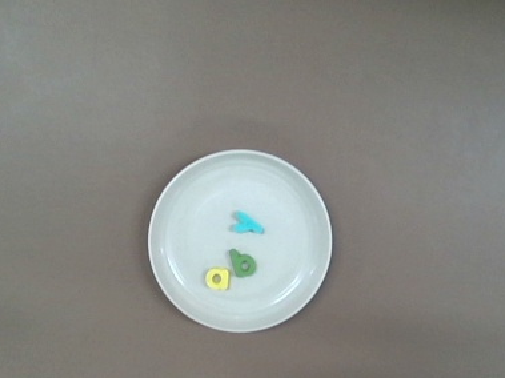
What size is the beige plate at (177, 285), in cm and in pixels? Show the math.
Real size: about 20.0 cm
Edges: (147, 240), (332, 240)
Apparent size = 332 - 147 = 185 px
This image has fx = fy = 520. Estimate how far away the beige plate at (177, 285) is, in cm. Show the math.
Depth = focal length * real size / apparent size = 520 * 20.0 / 185 = 56.2 cm
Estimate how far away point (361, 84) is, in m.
0.56
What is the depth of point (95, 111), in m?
0.55
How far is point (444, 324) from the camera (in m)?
0.60
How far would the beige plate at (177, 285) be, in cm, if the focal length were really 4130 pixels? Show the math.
Depth = focal length * real size / apparent size = 4130 * 20.0 / 185 = 446.5 cm
